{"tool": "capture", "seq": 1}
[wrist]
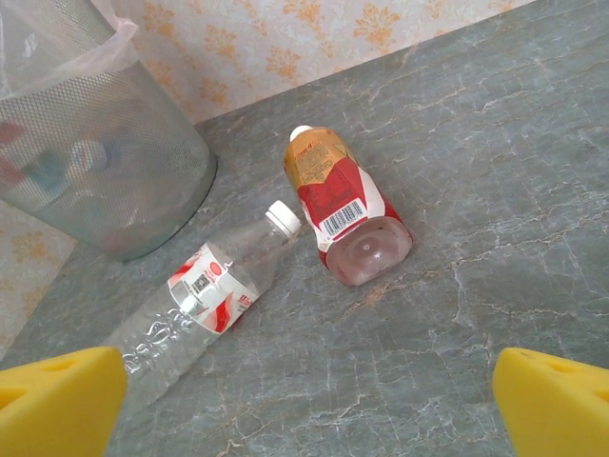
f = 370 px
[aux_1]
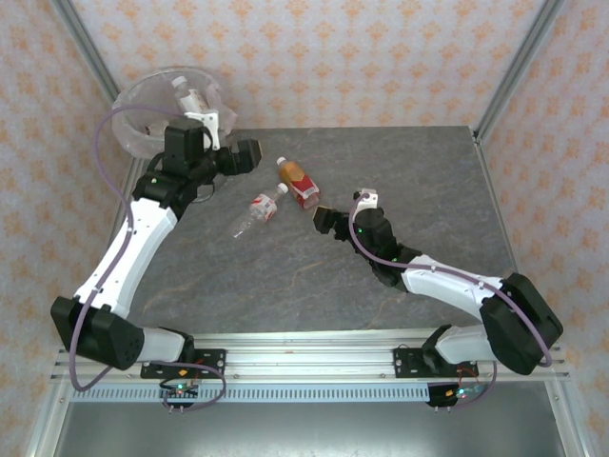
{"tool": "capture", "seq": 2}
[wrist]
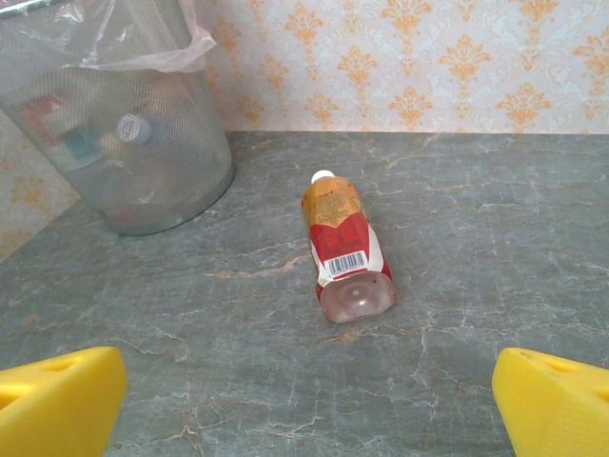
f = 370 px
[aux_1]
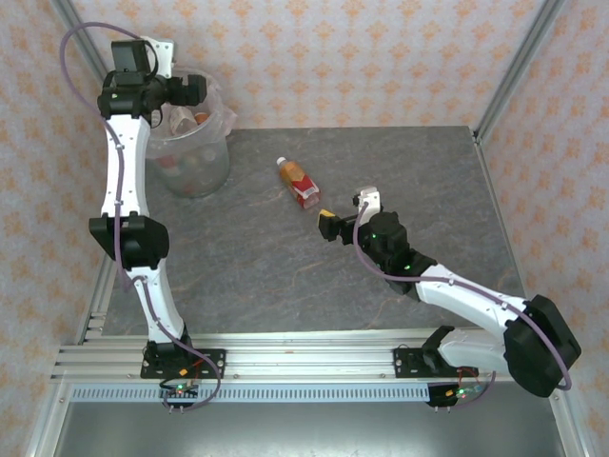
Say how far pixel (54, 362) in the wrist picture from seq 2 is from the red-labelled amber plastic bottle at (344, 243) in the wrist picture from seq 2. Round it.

roughly 25 cm

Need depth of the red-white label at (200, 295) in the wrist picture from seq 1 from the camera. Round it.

roughly 30 cm

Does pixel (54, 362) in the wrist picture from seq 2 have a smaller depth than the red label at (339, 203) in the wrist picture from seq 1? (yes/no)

yes

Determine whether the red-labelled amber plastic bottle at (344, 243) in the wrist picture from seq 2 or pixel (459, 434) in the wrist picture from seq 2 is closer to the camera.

pixel (459, 434) in the wrist picture from seq 2

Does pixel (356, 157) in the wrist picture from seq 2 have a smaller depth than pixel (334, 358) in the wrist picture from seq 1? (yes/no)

no

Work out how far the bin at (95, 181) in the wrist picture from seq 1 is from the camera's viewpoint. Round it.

roughly 40 cm

